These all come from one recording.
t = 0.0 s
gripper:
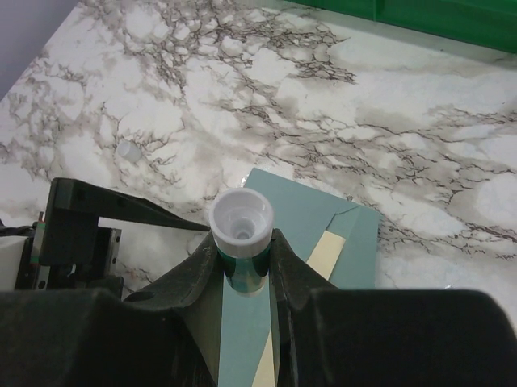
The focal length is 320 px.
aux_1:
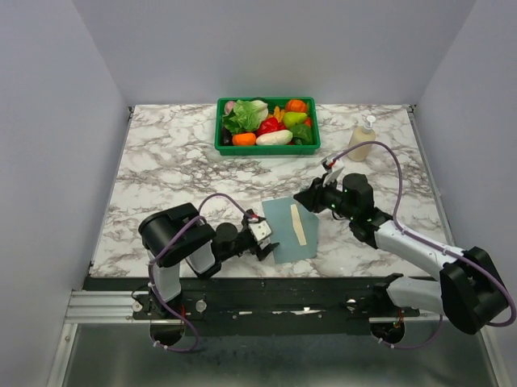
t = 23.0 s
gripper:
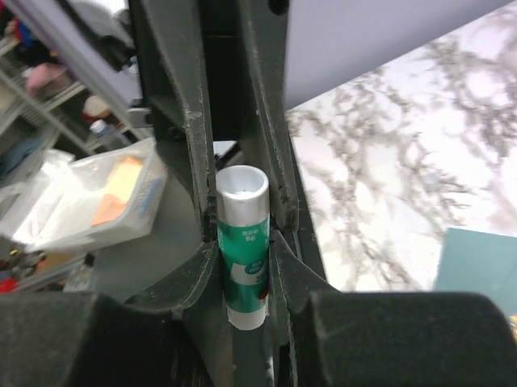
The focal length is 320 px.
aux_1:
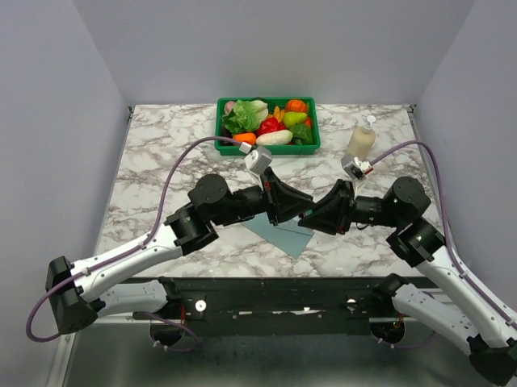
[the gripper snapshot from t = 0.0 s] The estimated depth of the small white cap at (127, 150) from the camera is 36.1 cm.
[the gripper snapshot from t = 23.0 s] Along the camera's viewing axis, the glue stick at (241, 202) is 10.0 cm out.
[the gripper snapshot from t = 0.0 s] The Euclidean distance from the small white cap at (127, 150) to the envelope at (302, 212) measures 21.6 cm.
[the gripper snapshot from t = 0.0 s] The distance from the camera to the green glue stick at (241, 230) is 10.9 cm.
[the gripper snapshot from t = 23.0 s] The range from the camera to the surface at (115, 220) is 64.7 cm.
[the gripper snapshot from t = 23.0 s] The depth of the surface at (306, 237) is 53.0 cm.
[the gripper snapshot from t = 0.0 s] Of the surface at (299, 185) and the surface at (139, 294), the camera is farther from the surface at (299, 185).
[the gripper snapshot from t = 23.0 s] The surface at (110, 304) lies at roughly 4.0 cm from the camera.
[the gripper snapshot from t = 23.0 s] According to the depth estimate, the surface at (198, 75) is 10.2 cm from the camera.
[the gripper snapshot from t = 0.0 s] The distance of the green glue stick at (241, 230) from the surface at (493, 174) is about 22.4 cm.
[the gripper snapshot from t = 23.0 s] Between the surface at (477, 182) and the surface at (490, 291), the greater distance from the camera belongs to the surface at (477, 182).
